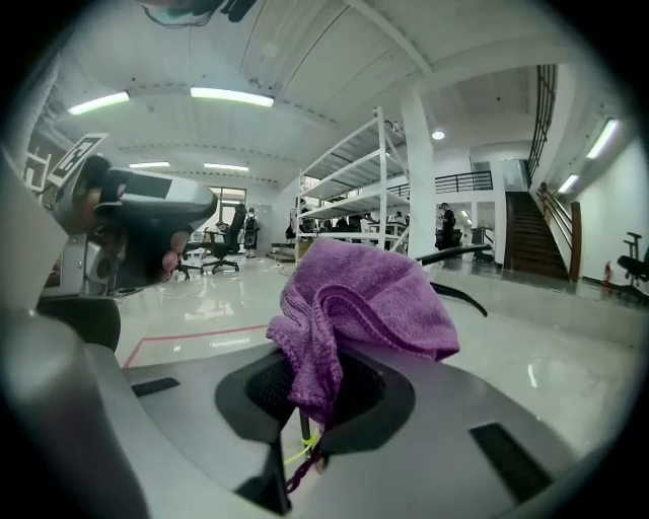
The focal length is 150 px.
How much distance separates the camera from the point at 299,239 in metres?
2.907

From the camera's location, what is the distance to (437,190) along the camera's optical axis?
5515mm

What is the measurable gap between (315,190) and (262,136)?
6.546 ft

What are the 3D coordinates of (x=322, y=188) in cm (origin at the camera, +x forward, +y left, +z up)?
(239.1, -1.7, 121.9)

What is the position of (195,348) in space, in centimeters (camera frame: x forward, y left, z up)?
(52.7, 58.4, -40.1)

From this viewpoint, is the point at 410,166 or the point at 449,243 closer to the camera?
the point at 410,166

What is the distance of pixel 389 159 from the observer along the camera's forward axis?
1343 mm

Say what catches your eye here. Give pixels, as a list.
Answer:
- soft cloth (365, 294)

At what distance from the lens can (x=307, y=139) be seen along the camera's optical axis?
2.903m

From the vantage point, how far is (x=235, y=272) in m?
2.252

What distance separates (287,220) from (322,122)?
4080 millimetres

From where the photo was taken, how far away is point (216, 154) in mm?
2953

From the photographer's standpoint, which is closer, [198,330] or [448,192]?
[198,330]

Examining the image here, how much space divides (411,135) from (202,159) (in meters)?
4.849

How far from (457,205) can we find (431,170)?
6058mm

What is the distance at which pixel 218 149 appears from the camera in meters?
2.930

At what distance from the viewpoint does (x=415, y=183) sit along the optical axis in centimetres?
137.7

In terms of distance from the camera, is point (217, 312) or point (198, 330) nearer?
point (198, 330)
